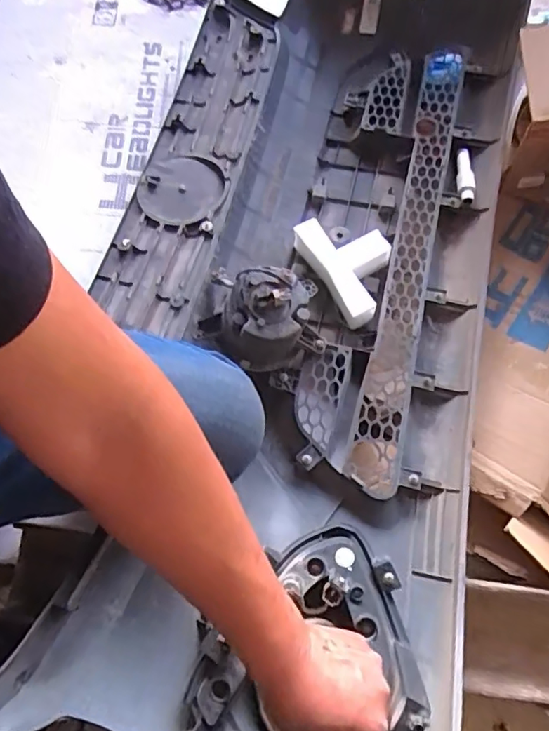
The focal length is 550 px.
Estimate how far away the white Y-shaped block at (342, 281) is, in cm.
84.9
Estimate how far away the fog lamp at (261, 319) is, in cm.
73.6
